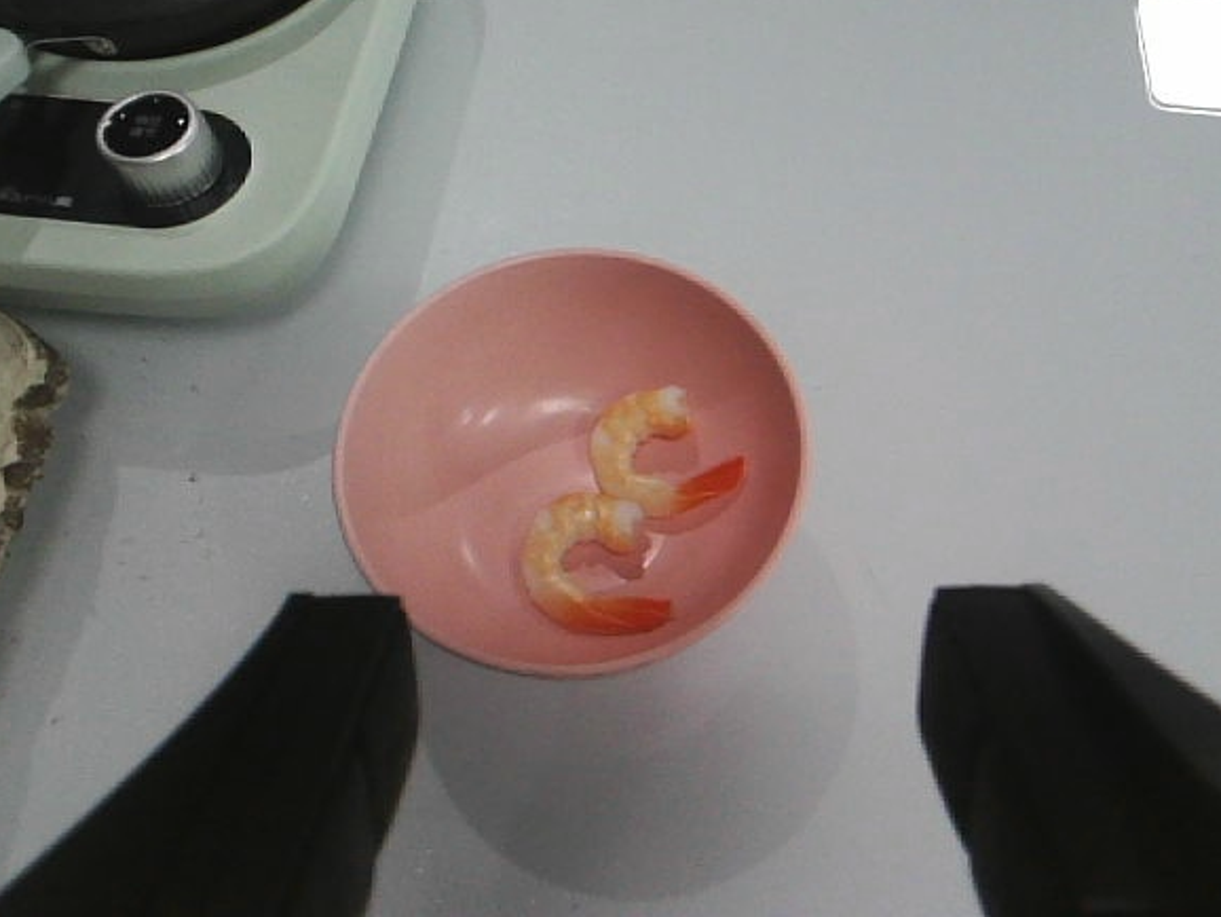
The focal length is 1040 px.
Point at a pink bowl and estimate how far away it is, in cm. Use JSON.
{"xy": [472, 410], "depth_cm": 33.9}
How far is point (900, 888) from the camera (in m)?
0.293
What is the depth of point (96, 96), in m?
0.364
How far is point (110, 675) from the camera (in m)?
0.324
